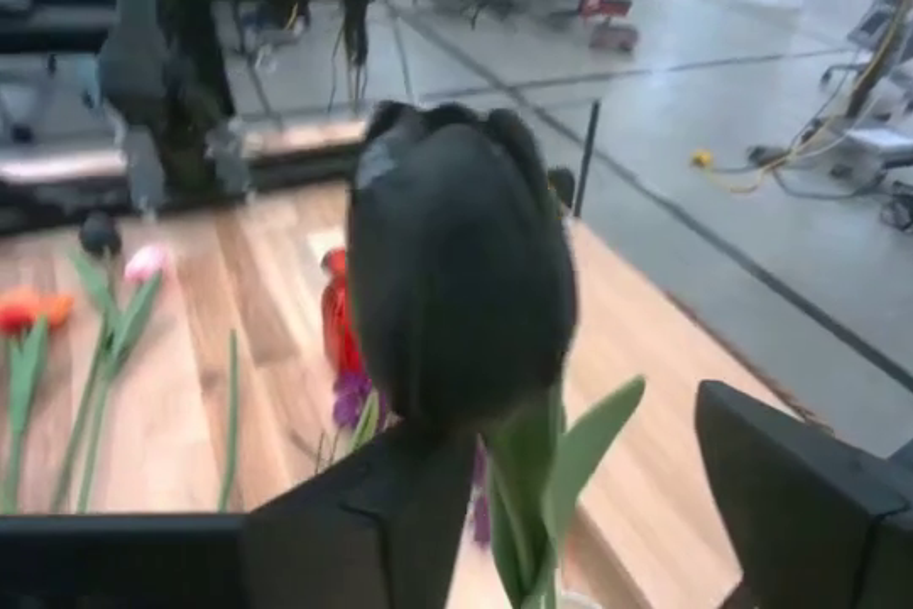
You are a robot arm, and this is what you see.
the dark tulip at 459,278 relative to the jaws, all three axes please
Go 0.021m left, 0.032m up and 0.021m back.
